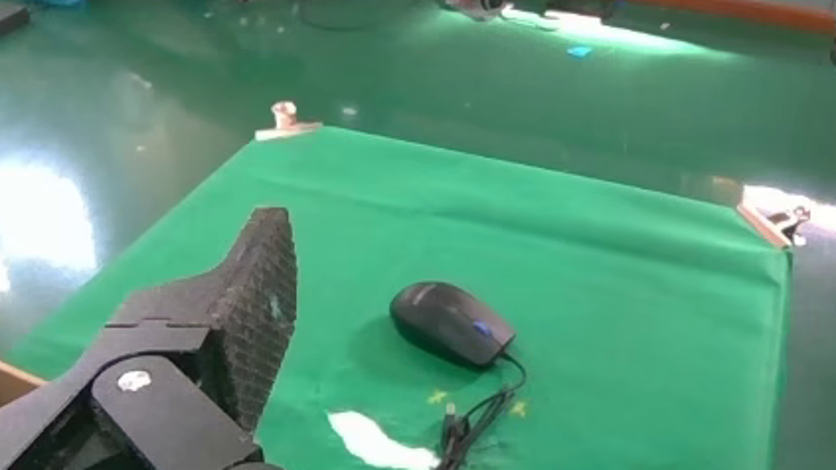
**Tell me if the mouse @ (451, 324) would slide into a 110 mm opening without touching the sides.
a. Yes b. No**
a

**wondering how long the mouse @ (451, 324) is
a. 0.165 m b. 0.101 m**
b

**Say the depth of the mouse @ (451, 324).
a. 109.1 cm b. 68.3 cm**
b

